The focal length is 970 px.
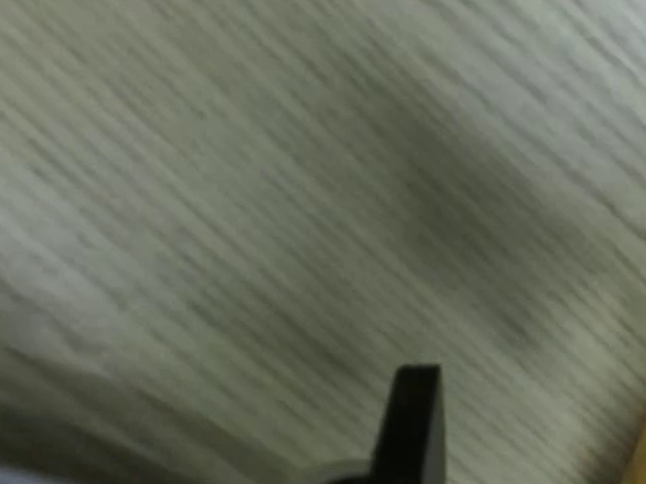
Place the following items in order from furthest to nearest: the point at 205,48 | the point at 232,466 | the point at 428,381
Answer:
the point at 232,466, the point at 205,48, the point at 428,381

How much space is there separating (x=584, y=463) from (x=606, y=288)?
39mm

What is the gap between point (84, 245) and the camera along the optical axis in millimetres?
181

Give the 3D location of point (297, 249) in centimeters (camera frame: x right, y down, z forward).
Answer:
(-0.4, 0.1, 17.8)

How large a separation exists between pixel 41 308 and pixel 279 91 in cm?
5.9

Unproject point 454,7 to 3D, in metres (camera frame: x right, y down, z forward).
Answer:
(0.022, -0.039, 0.162)

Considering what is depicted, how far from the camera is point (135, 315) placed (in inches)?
7.26

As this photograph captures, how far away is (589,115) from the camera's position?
6.53 inches

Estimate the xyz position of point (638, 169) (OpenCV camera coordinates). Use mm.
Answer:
(57, -13, 168)

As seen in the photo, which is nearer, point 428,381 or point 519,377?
point 428,381

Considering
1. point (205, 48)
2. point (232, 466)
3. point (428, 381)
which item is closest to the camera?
point (428, 381)

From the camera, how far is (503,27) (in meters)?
0.162

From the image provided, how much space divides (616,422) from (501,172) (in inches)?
2.28

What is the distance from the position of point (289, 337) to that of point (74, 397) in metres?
0.041

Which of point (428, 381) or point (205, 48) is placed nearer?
point (428, 381)

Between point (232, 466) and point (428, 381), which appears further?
point (232, 466)

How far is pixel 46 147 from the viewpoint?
17.5cm

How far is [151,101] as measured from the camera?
17.1 centimetres

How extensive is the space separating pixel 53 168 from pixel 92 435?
52mm

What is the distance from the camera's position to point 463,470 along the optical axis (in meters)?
0.192

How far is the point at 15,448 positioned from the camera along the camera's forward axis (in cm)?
19.5

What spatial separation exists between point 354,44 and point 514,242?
0.045 m

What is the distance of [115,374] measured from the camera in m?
0.189
